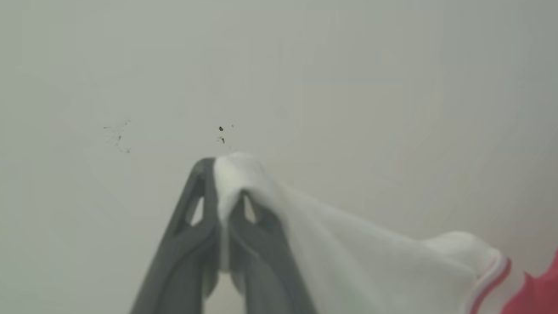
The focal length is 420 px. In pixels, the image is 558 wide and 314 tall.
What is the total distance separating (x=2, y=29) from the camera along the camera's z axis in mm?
361

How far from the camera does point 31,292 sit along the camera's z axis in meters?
0.40

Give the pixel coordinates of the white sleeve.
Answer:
[376, 289]

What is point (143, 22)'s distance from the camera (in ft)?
1.29

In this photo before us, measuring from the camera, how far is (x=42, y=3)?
0.37 m
